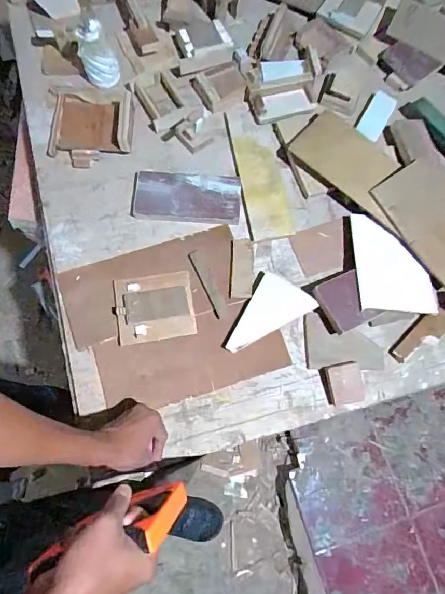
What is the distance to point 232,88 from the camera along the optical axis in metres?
0.785

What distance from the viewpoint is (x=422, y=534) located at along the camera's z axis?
114.4 cm

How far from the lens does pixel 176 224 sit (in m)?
0.728

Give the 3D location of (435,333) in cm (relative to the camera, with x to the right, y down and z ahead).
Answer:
(36.5, 6.2, 67.0)

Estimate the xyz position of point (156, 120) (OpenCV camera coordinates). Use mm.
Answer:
(-134, -357, 792)

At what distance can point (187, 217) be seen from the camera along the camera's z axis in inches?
28.68

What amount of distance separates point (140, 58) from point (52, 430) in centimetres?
78.0

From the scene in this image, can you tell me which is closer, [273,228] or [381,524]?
[273,228]

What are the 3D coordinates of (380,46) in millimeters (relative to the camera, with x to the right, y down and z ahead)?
(348, -551, 862)

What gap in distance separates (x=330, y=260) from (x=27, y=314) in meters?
1.161

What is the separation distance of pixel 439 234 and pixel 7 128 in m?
1.736

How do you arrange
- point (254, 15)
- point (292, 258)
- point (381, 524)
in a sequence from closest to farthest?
point (292, 258), point (254, 15), point (381, 524)

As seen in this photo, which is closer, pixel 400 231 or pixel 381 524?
pixel 400 231

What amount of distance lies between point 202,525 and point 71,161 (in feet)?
3.523

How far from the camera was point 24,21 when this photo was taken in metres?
0.891

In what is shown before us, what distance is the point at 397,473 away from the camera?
118.6 cm

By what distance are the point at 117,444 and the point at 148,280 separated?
11.00 inches

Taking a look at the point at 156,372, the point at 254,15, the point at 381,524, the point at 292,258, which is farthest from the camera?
the point at 381,524

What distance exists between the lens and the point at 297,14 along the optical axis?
863 millimetres

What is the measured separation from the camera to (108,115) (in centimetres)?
78.4

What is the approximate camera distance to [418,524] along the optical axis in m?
1.149

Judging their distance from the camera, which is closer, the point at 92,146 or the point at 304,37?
the point at 92,146

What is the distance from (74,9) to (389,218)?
844 mm
